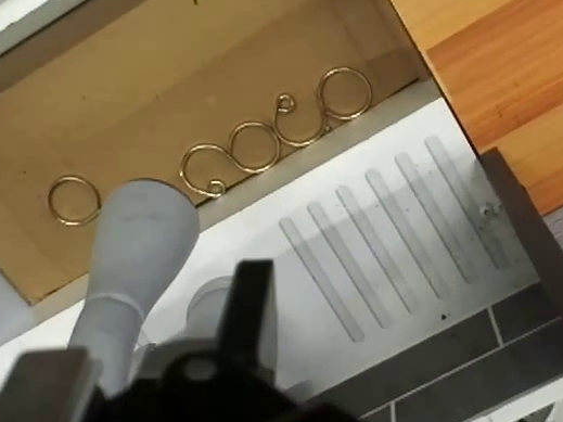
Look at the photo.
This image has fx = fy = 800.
How far is the spot at pixel [546, 272] from where the picture was taken, in centimetres?
Answer: about 26.5 cm
Is the spot at pixel [245, 145] more distant from the camera than 40 cm? Answer yes or no.
Answer: yes
Estimate depth: the spot at pixel [450, 75]. I need it in centimetres.
Answer: about 39.7 cm
I'd like the distance from the camera to the spot at pixel [335, 228]. I need it in centimetres.
Answer: about 43.0 cm
